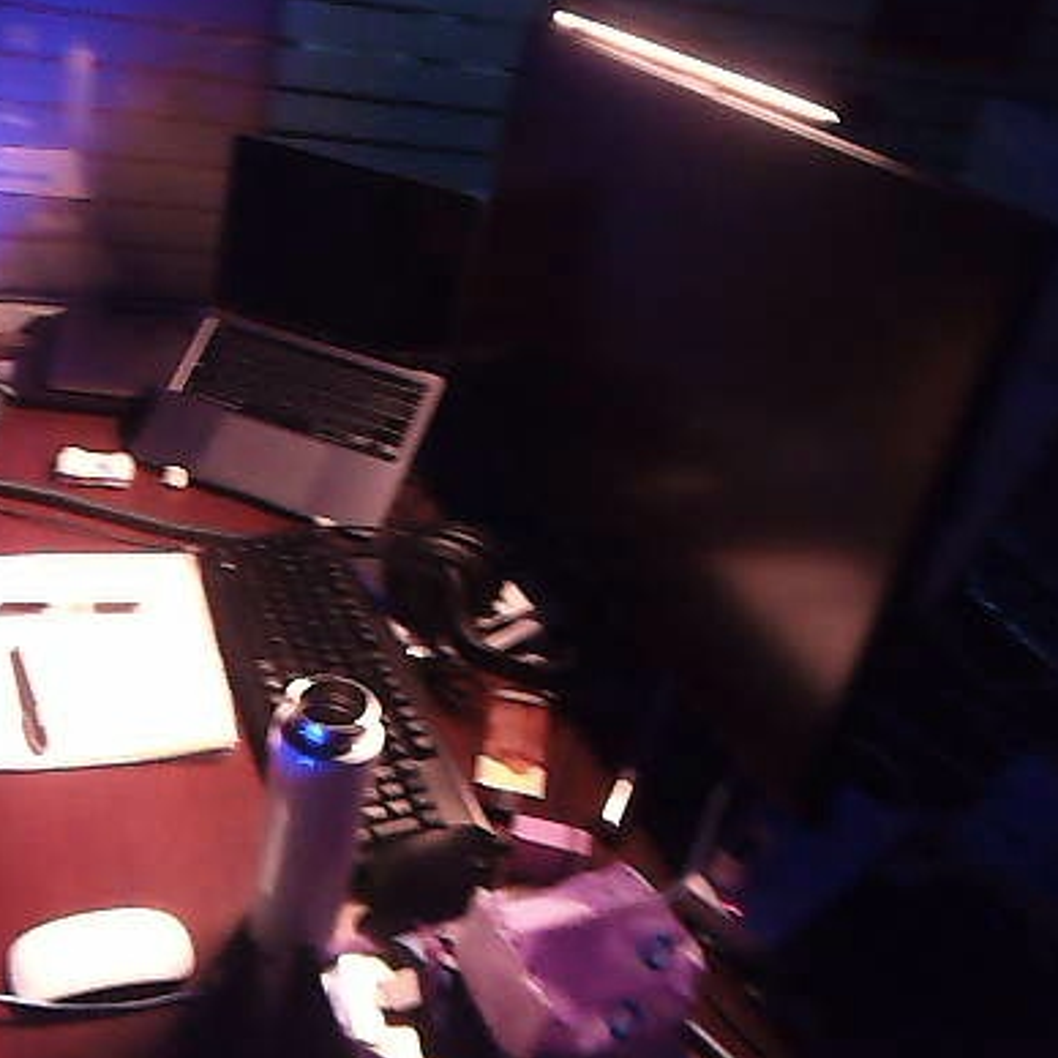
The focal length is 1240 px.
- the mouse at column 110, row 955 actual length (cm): 11.5
